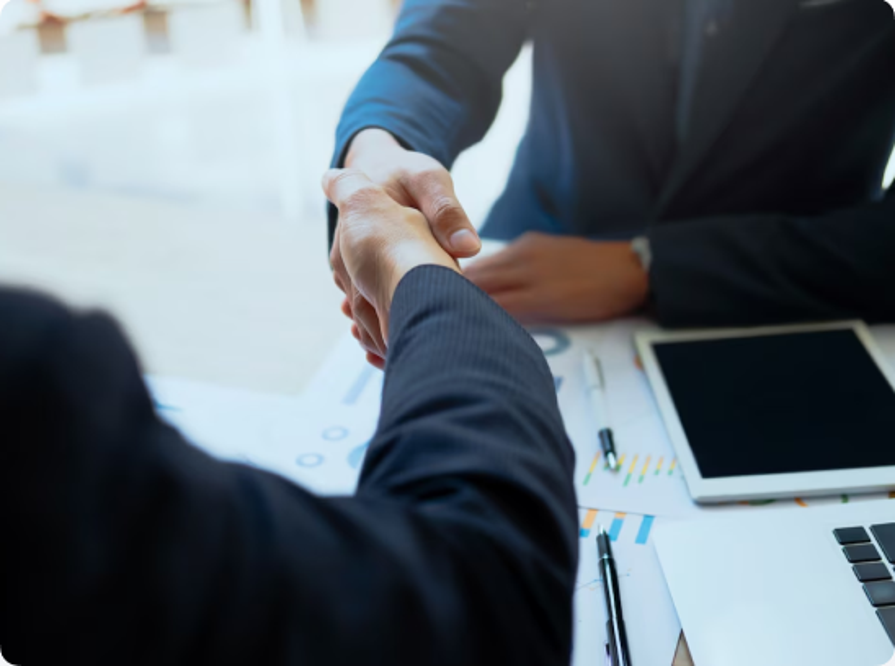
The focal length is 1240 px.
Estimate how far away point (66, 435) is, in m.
0.590
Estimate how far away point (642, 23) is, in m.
1.313
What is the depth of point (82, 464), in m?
0.591
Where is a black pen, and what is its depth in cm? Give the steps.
Position in the image: (600, 407)
Opposite edges: (588, 350), (613, 469)
Size in the image = √((613 − 588)² + (469 − 350)²) = 122 px
Real size ≈ 10.5 cm
Distance from the camera = focal length × real size / size in the image = 1240 × 10.5 / 122 = 106.7 cm
